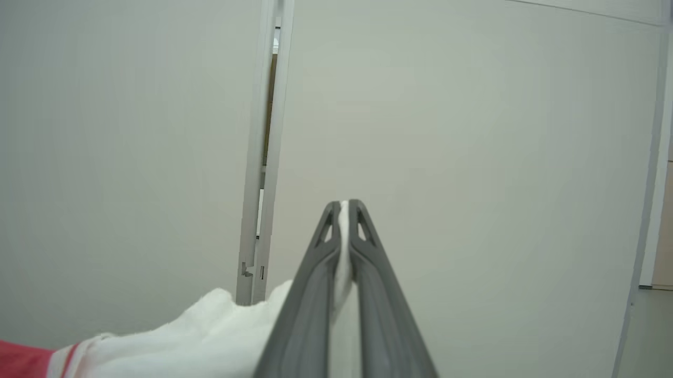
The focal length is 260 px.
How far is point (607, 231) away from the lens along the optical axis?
638 mm

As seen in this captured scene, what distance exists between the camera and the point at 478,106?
652mm

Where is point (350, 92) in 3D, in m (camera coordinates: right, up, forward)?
(0.037, 0.247, 0.663)

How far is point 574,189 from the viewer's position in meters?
0.643

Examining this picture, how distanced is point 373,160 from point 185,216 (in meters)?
0.513

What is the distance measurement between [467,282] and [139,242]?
86.2cm

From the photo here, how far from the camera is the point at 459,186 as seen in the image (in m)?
0.651

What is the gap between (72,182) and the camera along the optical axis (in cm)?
68.6

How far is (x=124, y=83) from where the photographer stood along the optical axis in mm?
688

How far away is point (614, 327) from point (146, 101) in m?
1.374

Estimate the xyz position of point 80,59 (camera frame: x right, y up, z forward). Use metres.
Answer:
(-0.723, 0.364, 0.692)

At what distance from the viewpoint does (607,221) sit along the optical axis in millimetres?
639

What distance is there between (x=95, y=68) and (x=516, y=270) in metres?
1.248

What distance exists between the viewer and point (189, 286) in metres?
0.677
